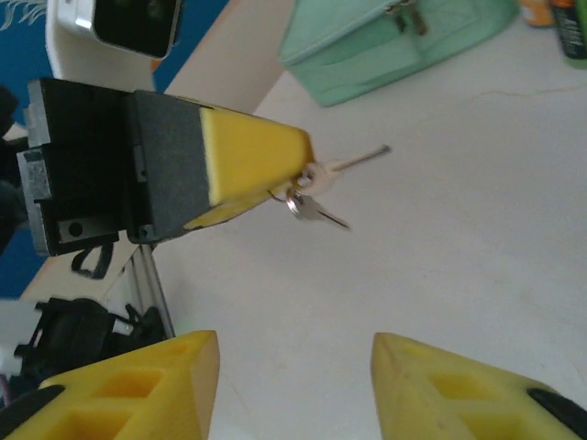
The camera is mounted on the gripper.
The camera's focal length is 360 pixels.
depth from camera for the spot at (170,58)
Answer in a sentence.
In camera coordinates, the spot at (170,58) has a depth of 617 millimetres.

How far does the spot at (508,200) lie from the point of view of this shot? Answer in a sentence.
From the look of it, the spot at (508,200) is 252 millimetres from the camera.

Tell me the distance from the viewpoint to the spot at (95,24). Answer in a sentence.
From the look of it, the spot at (95,24) is 138 millimetres from the camera.

How far is the spot at (116,237) to the spot at (483,269)? Answer in a sentence.
Going straight from the spot at (116,237) to the spot at (483,269) covers 224 millimetres.

